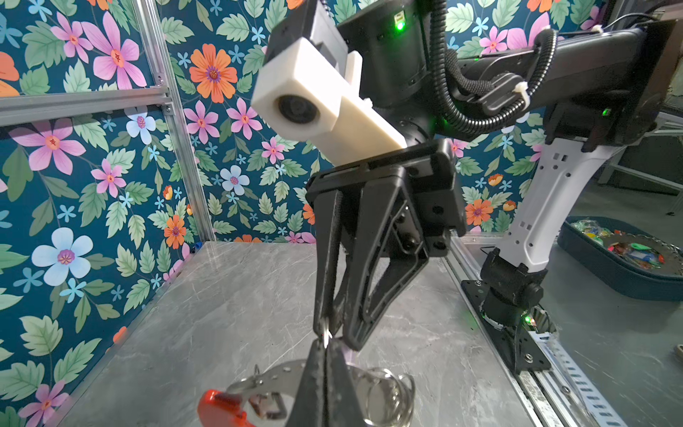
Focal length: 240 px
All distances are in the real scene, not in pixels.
Any idea how far pixel column 137, row 99 is from pixel column 94, row 165?
15.9 cm

Any idea how far pixel column 443, row 233 is from pixel column 466, row 395?
37.4 cm

Any idea how far pixel column 346, row 27 is from pixel column 440, row 175?
11.6 cm

What's the depth to pixel column 440, row 175?
13.8 cm

Which is the far one, pixel column 466, row 395 or pixel column 346, row 27?
pixel column 466, row 395

What's the distance from my viewpoint to pixel column 443, row 233?
15.3 cm

